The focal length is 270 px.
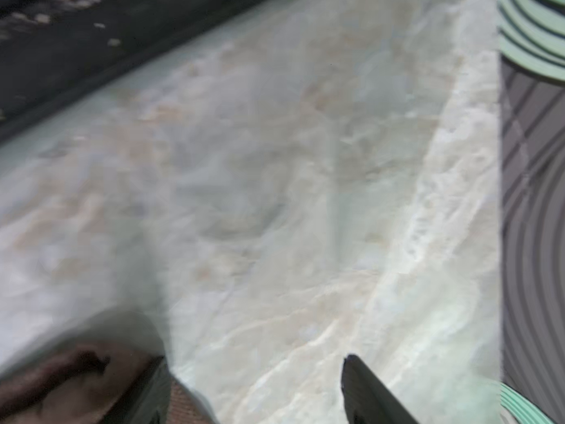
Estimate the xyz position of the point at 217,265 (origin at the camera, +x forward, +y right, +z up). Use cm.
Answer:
(9.4, -2.3, -1.7)

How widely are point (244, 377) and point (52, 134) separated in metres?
0.11

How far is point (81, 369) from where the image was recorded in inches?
3.09

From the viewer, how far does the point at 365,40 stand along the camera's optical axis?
10.1 cm

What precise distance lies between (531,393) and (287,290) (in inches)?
14.35

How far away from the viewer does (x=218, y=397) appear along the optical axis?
0.11 meters

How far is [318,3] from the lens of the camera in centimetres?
8.8

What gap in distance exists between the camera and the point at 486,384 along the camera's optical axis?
282mm

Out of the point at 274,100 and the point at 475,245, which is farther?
the point at 475,245

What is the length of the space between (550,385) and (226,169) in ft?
1.26

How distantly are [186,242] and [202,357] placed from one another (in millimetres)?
44

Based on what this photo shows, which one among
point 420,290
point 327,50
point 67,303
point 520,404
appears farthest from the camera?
point 520,404

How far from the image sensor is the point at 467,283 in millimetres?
199

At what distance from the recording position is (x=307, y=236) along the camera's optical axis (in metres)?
0.11

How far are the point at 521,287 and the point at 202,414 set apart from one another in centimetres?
27.2

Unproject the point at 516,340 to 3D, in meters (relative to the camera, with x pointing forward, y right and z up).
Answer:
(0.291, 0.225, -0.116)

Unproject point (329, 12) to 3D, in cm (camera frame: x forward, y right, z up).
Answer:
(9.1, 1.5, 6.1)

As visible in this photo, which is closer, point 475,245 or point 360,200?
point 360,200

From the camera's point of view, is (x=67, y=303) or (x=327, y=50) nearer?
(x=67, y=303)

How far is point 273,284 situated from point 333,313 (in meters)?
0.04

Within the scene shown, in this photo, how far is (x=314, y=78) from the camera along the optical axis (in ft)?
0.31

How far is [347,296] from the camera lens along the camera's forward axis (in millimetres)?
136

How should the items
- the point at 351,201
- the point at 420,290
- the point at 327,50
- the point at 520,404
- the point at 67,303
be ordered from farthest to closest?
1. the point at 520,404
2. the point at 420,290
3. the point at 351,201
4. the point at 327,50
5. the point at 67,303
